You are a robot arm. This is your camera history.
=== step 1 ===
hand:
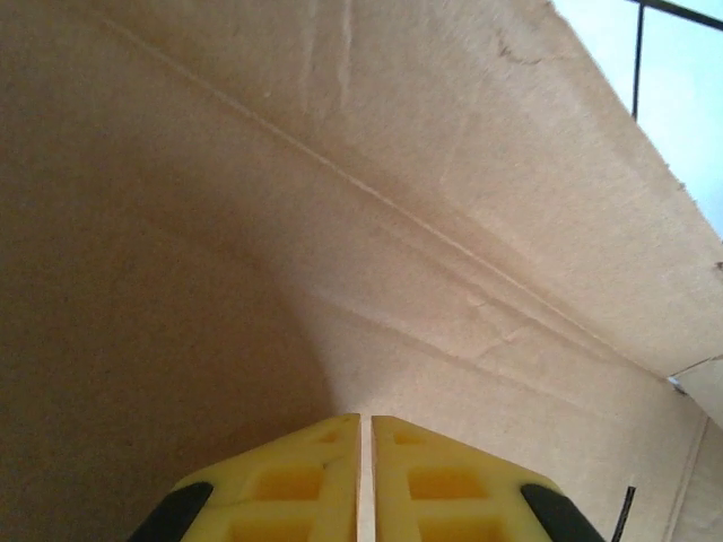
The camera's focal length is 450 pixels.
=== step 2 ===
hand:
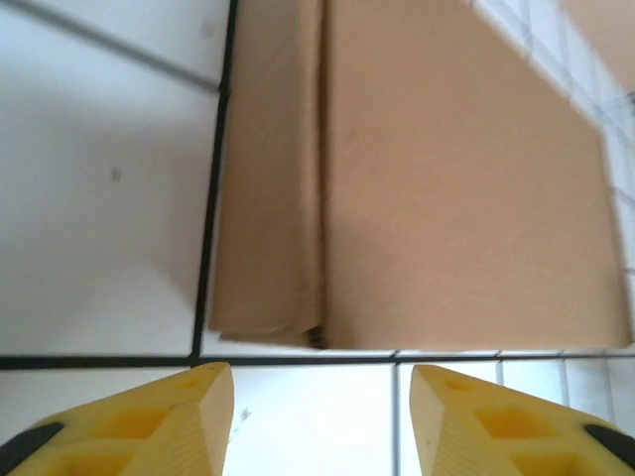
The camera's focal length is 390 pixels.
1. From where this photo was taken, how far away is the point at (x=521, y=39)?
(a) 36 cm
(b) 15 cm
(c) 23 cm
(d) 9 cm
(a)
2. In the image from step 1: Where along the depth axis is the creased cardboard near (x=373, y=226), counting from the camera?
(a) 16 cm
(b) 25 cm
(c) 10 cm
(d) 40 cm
(c)
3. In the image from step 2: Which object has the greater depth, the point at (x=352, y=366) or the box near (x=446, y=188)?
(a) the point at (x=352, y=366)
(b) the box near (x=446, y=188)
(a)
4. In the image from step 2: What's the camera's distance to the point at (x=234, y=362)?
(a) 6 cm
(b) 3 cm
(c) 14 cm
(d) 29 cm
(c)
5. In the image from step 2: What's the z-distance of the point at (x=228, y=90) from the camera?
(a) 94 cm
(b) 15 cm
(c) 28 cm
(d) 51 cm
(b)
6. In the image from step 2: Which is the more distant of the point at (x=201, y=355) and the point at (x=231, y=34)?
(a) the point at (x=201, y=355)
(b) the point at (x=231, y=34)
(b)
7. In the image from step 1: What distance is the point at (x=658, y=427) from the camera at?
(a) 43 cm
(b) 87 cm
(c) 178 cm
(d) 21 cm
(d)
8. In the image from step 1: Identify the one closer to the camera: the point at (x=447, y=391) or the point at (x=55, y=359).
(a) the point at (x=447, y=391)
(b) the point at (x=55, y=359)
(b)
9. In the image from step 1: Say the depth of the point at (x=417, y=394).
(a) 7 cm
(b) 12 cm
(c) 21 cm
(b)
